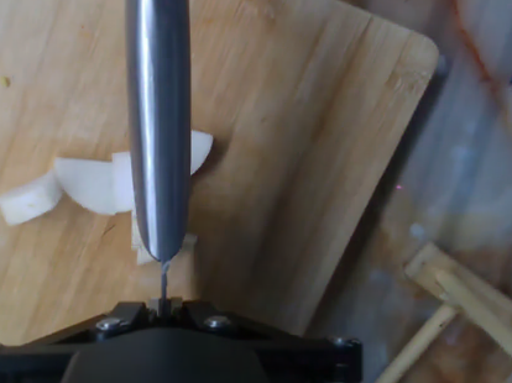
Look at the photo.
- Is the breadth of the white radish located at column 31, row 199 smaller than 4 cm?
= Yes.
